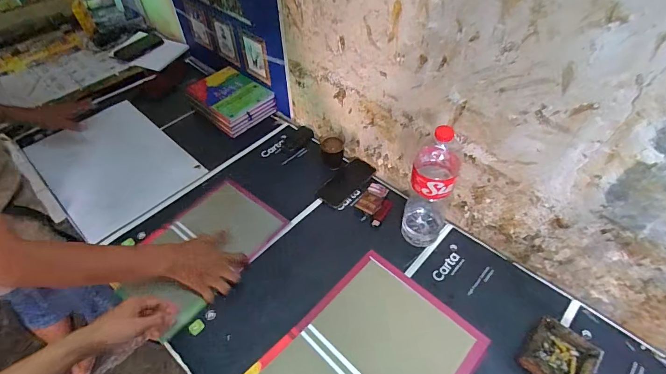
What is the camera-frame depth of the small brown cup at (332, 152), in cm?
96.9
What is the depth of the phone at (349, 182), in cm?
96.0
